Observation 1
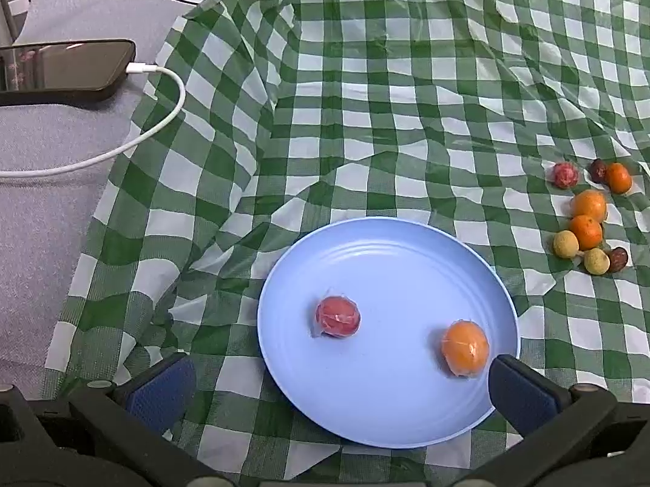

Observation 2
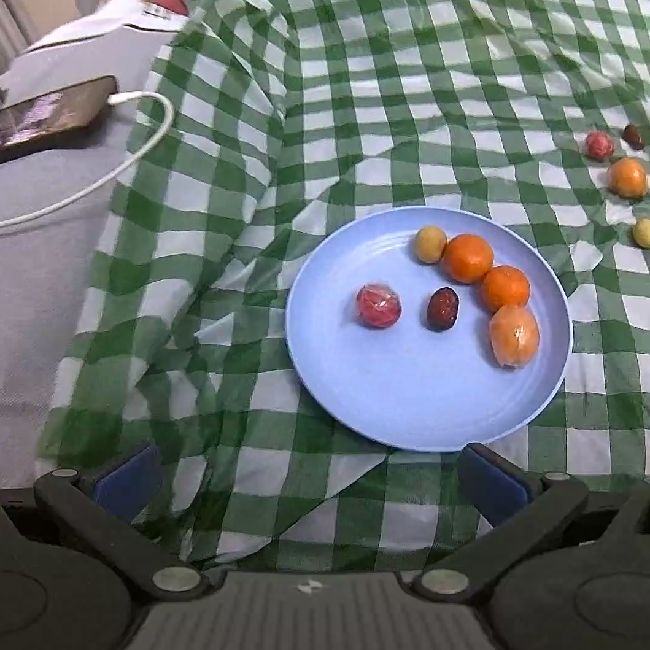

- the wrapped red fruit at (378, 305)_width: 3.2 centimeters
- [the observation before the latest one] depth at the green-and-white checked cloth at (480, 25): 54.7 centimeters
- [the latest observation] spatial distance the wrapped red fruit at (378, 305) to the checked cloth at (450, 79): 35.4 centimeters
